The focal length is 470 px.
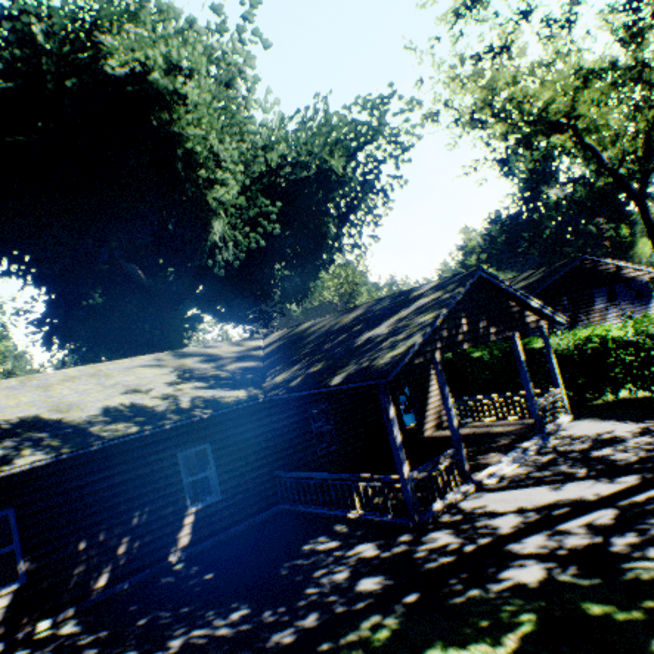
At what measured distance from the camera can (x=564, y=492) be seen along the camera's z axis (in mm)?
11651

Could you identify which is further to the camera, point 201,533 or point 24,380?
point 24,380

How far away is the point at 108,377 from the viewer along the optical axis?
14675 mm

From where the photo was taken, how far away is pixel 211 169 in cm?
1987

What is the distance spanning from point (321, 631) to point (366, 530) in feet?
13.1

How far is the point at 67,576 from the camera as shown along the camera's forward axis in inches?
394

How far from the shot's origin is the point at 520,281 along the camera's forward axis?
3309 cm

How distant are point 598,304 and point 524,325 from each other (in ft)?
54.6

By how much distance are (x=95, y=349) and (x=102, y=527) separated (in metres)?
18.5

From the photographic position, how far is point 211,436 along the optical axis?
1329cm

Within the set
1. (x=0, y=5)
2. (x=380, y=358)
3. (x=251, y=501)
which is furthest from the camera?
(x=0, y=5)

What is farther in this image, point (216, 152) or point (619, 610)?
point (216, 152)

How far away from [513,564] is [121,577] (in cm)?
856

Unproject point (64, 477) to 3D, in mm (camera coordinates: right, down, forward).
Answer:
(-6098, 3485, 10345)

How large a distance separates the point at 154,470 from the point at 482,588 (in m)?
7.97

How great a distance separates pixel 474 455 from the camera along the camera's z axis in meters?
15.9

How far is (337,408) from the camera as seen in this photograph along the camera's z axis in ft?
56.2

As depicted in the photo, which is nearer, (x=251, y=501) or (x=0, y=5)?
(x=251, y=501)

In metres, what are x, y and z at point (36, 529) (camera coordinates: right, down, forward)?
(-6.39, 4.43, 9.75)

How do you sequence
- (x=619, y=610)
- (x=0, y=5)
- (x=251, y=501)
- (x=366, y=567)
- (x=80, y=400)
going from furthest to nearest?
(x=0, y=5) > (x=251, y=501) > (x=80, y=400) > (x=366, y=567) > (x=619, y=610)

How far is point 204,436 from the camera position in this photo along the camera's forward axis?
13124 mm

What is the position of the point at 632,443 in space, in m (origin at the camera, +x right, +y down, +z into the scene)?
(8.40, 3.25, 14.23)

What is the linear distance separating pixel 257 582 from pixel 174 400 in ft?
16.8
